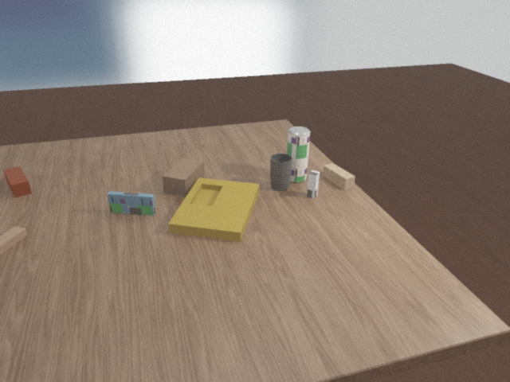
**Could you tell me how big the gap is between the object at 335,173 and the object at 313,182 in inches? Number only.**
3

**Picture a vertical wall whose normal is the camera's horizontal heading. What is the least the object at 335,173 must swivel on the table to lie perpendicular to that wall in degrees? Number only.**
31

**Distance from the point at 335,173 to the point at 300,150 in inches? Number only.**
4

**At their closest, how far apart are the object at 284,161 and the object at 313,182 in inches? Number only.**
2

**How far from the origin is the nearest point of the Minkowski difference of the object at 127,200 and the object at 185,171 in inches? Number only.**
3

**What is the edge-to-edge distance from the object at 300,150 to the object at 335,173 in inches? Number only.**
2

